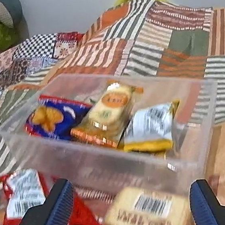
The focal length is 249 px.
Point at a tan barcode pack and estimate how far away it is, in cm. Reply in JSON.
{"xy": [149, 216], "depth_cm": 21.2}
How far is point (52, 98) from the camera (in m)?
0.322
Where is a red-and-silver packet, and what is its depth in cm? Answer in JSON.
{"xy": [25, 194], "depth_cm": 22.2}
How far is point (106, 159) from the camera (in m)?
0.238
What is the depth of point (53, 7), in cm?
158.4
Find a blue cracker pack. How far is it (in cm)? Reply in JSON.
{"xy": [53, 116], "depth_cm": 28.8}
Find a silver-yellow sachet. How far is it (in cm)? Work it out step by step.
Location: (151, 126)
Edge pixels: (129, 122), (172, 128)
Size in pixels = √((172 − 129)² + (128 − 122)²) = 43 px
Actual size ≈ 4.9 cm
Depth = focal length × actual size / size in pixels = 249 × 4.9 / 43 = 28.4 cm
